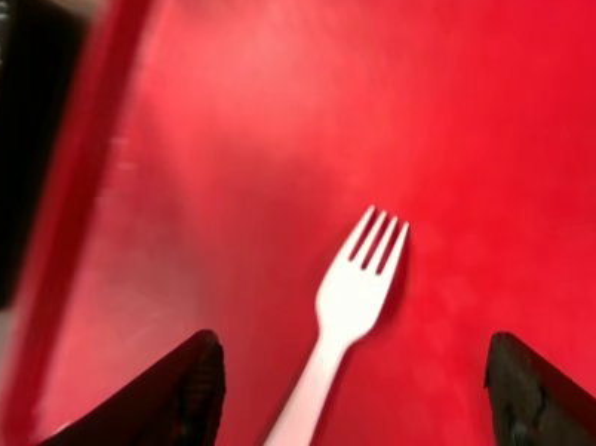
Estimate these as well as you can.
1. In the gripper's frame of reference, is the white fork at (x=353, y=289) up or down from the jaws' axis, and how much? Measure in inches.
You'd move 2.0 in down.
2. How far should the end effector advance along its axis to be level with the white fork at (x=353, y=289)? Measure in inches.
About 3.4 in, forward only.
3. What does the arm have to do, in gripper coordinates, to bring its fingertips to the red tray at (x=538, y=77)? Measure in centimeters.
Move the gripper 7.1 cm right, 2.9 cm up and 11.4 cm forward.
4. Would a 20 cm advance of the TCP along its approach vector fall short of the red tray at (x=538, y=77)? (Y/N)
N
